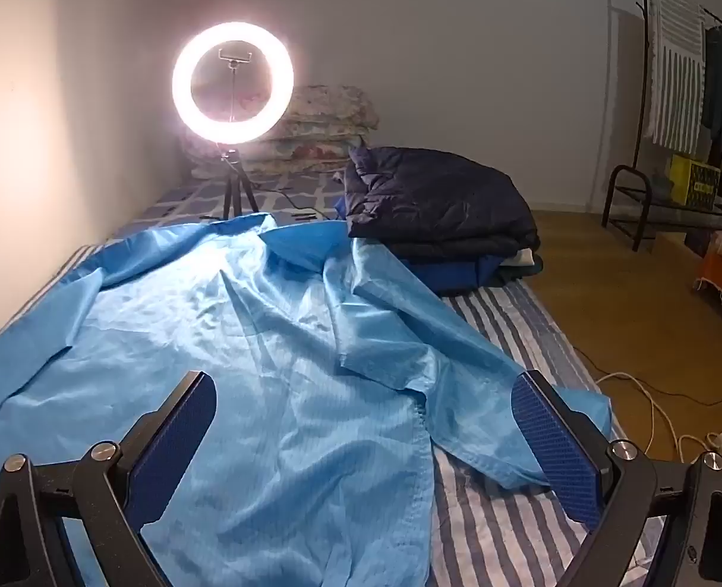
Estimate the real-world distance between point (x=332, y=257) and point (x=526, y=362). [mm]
343 millimetres

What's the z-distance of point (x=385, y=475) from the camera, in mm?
309 millimetres

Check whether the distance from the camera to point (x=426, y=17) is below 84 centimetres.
No

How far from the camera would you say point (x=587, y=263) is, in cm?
138.9 centimetres

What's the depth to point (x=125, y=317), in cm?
50.9 centimetres

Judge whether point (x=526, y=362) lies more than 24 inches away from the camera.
No

